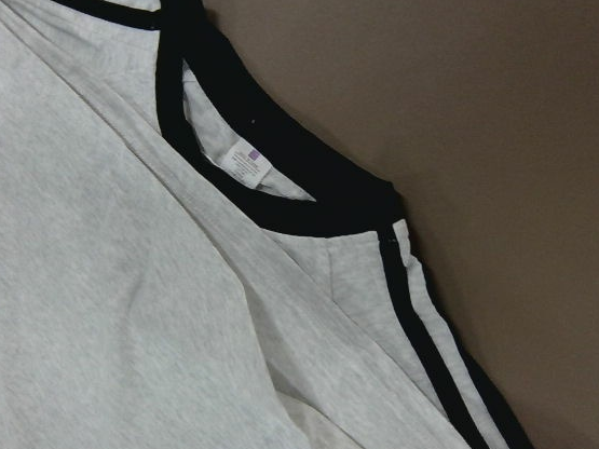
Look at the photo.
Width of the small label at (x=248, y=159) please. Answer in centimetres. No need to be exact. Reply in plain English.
The width of the small label at (x=248, y=159) is 3 cm.
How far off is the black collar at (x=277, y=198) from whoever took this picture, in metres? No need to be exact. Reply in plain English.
Seen from the camera, the black collar at (x=277, y=198) lies at a depth of 0.29 m.
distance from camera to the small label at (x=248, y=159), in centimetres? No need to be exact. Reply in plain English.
The z-distance from the camera to the small label at (x=248, y=159) is 29 cm.
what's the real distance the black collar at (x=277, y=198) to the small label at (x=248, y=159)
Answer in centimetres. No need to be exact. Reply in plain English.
Between the black collar at (x=277, y=198) and the small label at (x=248, y=159), the distance is 3 cm.
